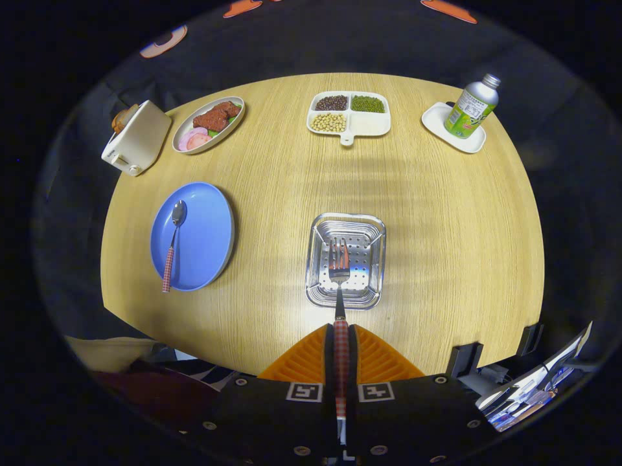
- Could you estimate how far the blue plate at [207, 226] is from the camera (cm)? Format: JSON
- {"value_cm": 34.6}
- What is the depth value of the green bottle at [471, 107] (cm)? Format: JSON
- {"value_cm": 21.2}
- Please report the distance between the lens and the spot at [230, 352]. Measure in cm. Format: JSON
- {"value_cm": 28.9}
